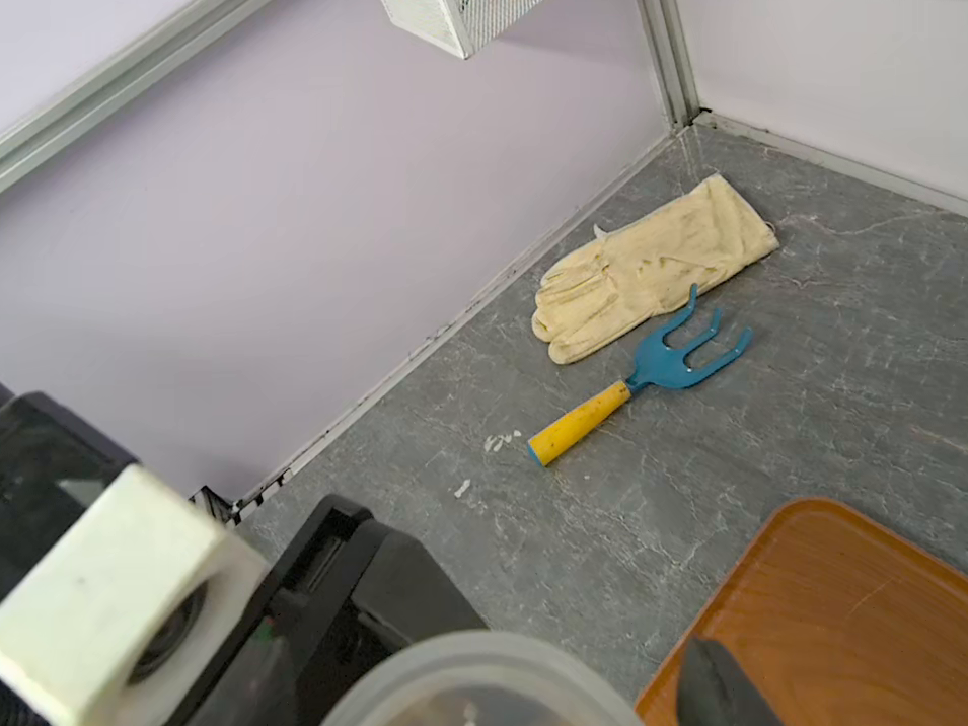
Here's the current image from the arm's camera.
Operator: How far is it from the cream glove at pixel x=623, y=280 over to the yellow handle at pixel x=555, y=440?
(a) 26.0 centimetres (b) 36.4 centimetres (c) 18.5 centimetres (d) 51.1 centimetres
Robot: (c)
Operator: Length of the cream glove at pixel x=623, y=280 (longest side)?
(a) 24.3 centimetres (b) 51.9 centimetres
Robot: (a)
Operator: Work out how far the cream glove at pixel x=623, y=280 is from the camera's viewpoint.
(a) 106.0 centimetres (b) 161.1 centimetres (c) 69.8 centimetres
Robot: (c)
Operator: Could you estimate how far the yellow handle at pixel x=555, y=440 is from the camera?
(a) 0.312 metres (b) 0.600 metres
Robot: (b)
